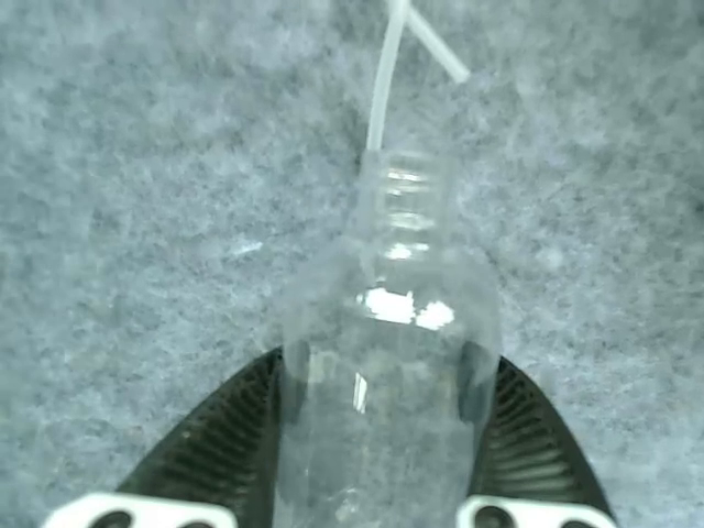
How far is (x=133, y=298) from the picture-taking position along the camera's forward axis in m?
0.118

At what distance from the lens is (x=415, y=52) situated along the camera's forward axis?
0.108 m

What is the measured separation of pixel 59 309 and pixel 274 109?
0.229ft

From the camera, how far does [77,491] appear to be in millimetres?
126

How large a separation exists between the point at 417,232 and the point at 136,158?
0.066 metres

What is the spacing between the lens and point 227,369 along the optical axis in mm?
120

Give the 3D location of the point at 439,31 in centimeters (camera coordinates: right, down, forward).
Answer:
(1.6, -5.1, 10.8)

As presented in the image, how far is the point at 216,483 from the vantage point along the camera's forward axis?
3.19 inches

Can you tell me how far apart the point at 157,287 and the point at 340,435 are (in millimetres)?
55

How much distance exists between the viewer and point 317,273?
4.46 inches

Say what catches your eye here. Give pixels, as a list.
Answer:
- clear bottle (405, 209)

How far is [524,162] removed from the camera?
0.367 ft

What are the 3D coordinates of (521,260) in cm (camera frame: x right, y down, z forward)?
(3.6, -0.1, 11.5)

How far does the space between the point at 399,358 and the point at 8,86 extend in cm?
10.6

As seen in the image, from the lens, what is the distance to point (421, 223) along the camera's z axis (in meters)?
0.108
